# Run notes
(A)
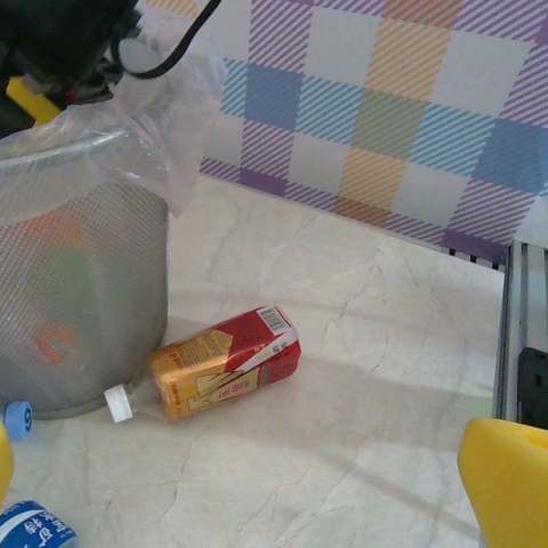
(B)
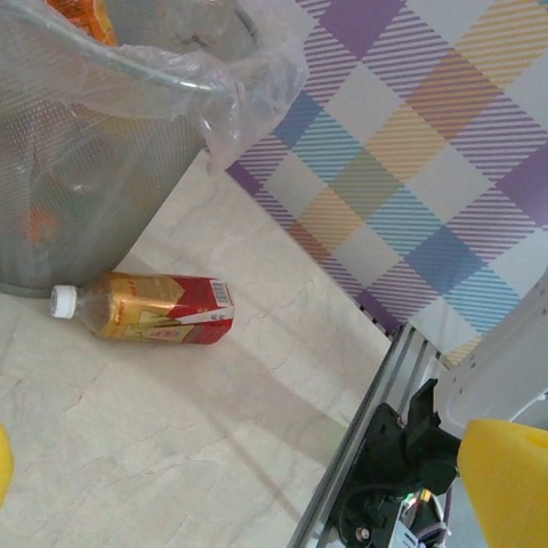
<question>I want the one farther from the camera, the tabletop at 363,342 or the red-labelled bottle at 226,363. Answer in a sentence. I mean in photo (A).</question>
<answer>The tabletop sits farther back.</answer>
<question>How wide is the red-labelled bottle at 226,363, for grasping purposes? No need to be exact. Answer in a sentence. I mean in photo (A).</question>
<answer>My estimate is 0.06 m.</answer>
